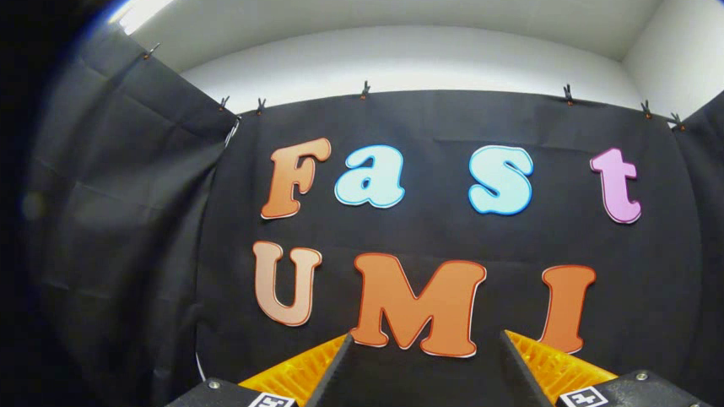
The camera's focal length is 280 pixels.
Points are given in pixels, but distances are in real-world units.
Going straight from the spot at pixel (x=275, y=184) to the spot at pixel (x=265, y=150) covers 25.7 centimeters.
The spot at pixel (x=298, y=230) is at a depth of 97.9 centimeters.
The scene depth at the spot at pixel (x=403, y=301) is 72.7 centimeters.
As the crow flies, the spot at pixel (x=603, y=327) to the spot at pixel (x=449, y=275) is 51.4 centimeters.
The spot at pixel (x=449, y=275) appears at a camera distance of 71.3 centimeters.
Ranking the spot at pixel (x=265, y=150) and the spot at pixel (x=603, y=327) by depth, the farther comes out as the spot at pixel (x=265, y=150).
